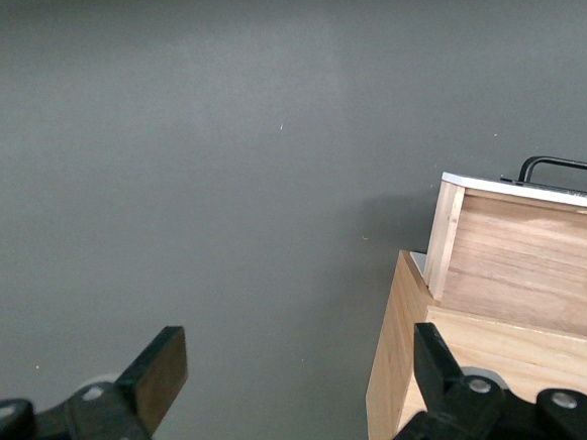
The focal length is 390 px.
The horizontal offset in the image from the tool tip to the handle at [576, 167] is 280 millimeters to the right.
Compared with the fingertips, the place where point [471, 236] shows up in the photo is higher.
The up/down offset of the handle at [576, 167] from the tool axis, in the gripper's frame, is 77 millimeters up.
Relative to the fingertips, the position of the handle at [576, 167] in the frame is higher.
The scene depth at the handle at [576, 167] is 420 millimeters.
